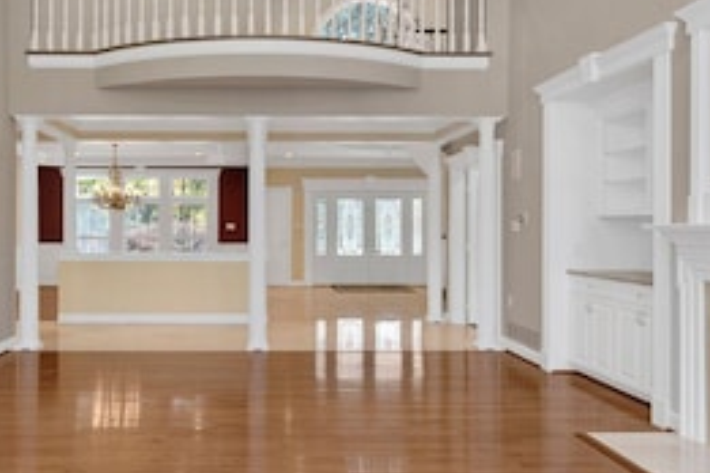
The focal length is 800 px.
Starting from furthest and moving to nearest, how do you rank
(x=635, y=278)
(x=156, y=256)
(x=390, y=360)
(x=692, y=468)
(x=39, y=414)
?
(x=156, y=256)
(x=390, y=360)
(x=635, y=278)
(x=39, y=414)
(x=692, y=468)

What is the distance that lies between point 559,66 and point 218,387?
11.8 feet

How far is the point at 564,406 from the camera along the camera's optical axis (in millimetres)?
5349

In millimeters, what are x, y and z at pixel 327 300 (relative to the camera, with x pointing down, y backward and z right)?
(1043, -13057, -499)

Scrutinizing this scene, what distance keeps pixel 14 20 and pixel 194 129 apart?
217 cm

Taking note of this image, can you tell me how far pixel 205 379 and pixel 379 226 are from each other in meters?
11.0

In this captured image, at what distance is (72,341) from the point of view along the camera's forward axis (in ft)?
26.6

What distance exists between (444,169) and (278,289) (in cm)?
597

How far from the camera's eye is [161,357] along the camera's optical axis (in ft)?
23.4

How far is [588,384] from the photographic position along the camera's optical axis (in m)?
6.07

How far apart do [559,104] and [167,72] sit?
3.34 meters

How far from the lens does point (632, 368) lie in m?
5.50

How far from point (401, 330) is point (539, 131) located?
3.35 metres

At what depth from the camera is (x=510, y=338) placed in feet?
24.9

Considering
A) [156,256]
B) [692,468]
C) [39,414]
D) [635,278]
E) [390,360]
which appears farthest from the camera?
[156,256]

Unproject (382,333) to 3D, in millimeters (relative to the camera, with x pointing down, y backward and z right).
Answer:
(1085, -9073, 263)

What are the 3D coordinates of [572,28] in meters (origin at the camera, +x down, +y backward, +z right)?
(-1.55, -6.16, 1.58)

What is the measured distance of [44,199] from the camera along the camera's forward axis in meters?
15.0

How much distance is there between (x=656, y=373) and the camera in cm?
490

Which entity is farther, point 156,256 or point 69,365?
point 156,256

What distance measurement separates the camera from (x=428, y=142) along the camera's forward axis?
33.3 ft

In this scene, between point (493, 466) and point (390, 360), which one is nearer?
point (493, 466)

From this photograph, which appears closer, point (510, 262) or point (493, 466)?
point (493, 466)
